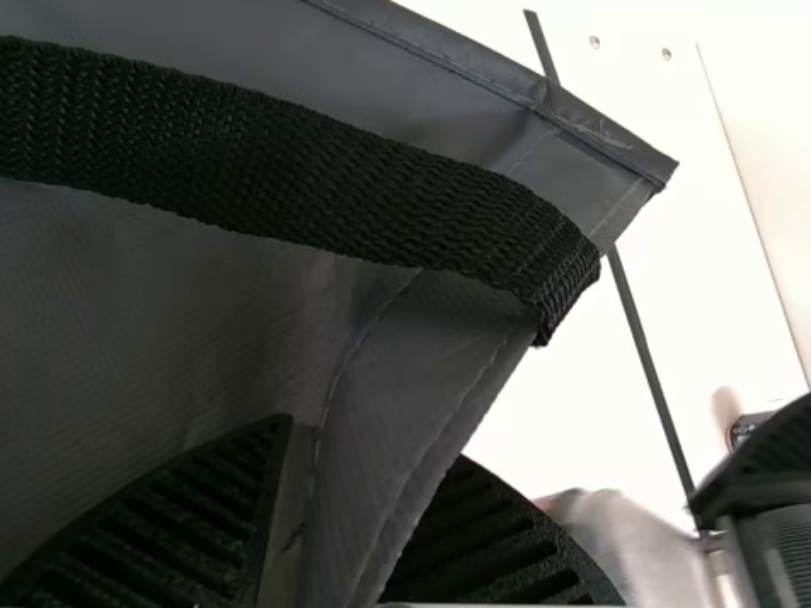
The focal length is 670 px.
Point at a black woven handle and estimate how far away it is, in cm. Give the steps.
Pixel: (222, 157)
Opposite edges: (199, 220), (231, 84)
Span in the image = sqrt((231 - 199)^2 + (220 - 84)^2) = 140 px
True span ≈ 2.8 cm
Depth = focal length * true span / span in the image = 670 * 2.8 / 140 = 13.4 cm
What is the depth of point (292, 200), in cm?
13.2
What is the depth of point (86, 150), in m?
0.126
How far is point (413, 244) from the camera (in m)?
0.131
